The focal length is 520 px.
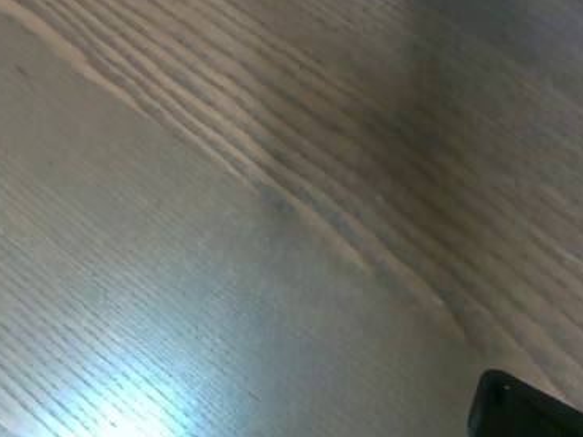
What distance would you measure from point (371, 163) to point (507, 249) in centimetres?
8.6

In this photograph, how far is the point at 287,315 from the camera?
0.922 feet

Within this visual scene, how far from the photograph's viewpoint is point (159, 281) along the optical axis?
27.6 cm

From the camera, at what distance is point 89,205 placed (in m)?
0.274

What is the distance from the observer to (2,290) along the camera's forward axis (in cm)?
26.7

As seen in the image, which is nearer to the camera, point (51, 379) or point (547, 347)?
point (51, 379)

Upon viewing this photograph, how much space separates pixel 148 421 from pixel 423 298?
163 millimetres

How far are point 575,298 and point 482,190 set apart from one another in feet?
0.246

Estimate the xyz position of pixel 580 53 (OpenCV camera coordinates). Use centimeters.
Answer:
(15.6, -9.1, 30.6)

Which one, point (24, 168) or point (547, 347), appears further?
point (547, 347)

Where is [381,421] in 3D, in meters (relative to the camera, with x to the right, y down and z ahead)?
(0.046, 0.108, 0.283)

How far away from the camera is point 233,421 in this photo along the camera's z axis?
275 mm

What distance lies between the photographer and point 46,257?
0.887ft

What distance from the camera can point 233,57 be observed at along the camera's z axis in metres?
0.288

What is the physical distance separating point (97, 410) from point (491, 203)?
24.2cm

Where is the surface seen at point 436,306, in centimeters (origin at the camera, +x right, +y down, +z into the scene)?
(7.6, 4.7, 28.9)

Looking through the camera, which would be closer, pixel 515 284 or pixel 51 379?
pixel 51 379

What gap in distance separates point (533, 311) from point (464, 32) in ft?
0.512

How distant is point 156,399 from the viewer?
27.1 cm

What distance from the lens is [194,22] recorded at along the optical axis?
28.7cm

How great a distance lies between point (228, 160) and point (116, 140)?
0.064m
